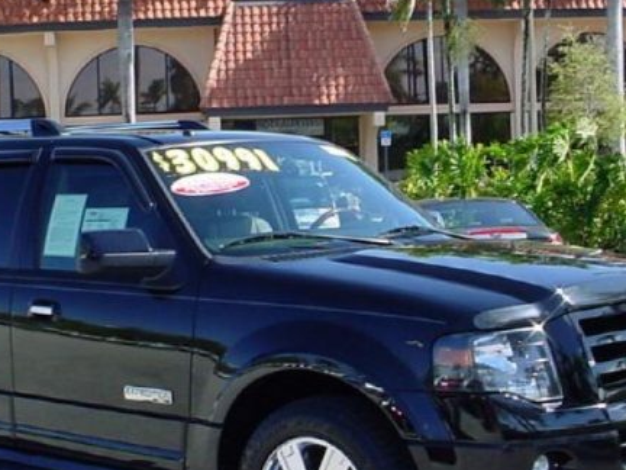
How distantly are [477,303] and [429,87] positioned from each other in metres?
32.0

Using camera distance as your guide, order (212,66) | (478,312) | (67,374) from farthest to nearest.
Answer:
(212,66)
(67,374)
(478,312)

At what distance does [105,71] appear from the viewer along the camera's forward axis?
121 feet

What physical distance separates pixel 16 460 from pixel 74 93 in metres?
31.6

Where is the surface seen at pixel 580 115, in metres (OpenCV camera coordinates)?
(5.84, -2.61, 28.15)

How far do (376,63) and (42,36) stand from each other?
385 inches

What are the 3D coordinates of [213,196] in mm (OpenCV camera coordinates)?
(-464, -180, 5900)

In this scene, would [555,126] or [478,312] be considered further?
[555,126]

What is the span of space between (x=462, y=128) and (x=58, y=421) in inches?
997

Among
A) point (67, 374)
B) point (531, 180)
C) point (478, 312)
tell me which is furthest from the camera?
point (531, 180)

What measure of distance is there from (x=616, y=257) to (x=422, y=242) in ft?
2.89

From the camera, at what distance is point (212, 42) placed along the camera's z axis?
36189 millimetres

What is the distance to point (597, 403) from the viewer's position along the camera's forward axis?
16.1ft

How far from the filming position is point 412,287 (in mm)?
5015

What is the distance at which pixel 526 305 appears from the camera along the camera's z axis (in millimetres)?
4875

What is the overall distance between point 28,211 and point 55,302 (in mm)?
598

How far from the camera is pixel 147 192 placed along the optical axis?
5846mm

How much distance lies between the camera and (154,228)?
576cm

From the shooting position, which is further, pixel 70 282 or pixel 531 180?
pixel 531 180

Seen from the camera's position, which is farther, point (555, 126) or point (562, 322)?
point (555, 126)

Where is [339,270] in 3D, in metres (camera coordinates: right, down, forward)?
(0.11, 0.15, 5.26)

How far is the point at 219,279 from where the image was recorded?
5429 millimetres

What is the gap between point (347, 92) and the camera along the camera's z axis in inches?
1302
